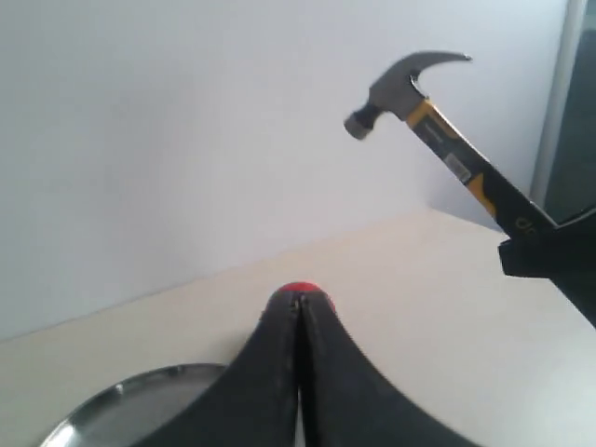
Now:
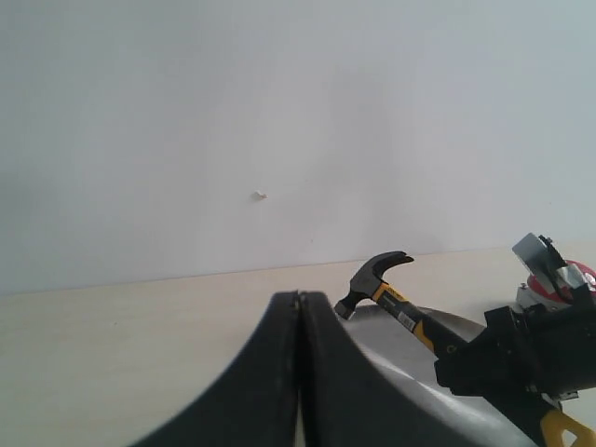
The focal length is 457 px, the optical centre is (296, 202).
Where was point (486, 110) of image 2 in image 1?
[244, 111]
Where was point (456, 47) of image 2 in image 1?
[201, 42]
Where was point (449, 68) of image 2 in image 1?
[196, 66]
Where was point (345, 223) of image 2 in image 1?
[94, 256]
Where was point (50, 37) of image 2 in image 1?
out of view
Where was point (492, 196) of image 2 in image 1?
[262, 199]
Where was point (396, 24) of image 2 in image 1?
[120, 13]
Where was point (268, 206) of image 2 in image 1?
out of view
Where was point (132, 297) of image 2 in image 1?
out of view
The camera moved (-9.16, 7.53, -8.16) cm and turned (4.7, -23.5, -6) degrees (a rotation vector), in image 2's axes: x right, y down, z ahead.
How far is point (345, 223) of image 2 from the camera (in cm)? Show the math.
Same point in image 1: (94, 256)
Lens distortion: small
With the camera's turn undone = (94, 256) rotated by (-4.7, 23.5, 6) degrees = (286, 278)
Shift in x = 286 - 345 = -59 px
Pixels from centre = 286 - 296 = -10 px
Depth = (focal length · move right - pixels from centre · move ahead) / shift = (457 · (-9.16) - (-10) · (-8.16)) / (-59) = (-4186.12 - 81.6) / (-59) = -4267.72 / (-59) = 72.3 cm
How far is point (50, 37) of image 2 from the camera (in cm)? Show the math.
Same point in image 1: out of view, so can't triangulate
Estimated depth ≈ 55.2 cm
